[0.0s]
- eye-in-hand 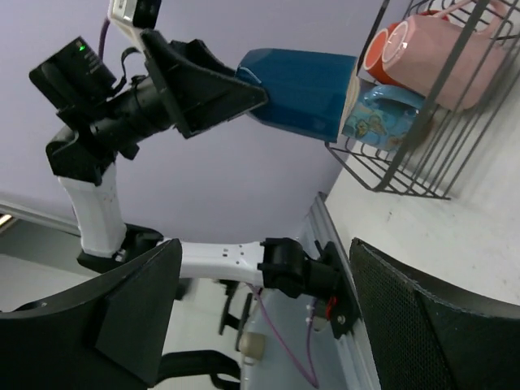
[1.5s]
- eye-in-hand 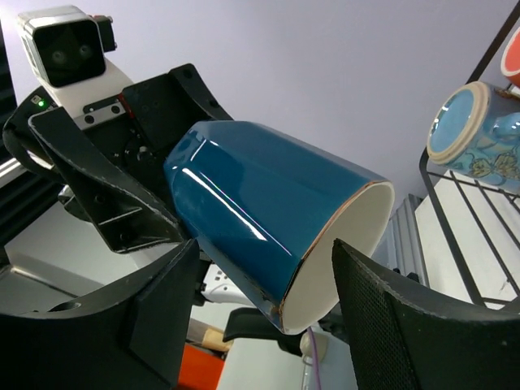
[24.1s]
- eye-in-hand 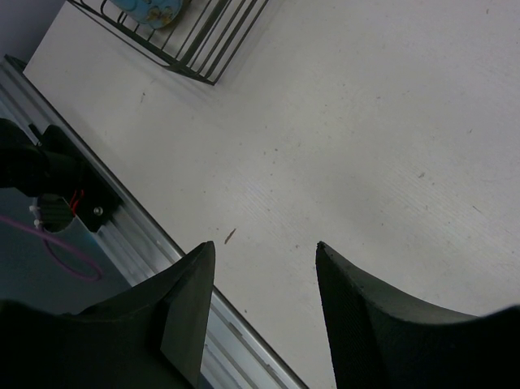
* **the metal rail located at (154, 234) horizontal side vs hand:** left
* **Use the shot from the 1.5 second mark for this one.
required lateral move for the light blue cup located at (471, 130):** right
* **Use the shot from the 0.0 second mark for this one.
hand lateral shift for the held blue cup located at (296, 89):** 2.9cm to the right
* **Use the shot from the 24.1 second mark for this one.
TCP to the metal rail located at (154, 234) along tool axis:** 16.9cm
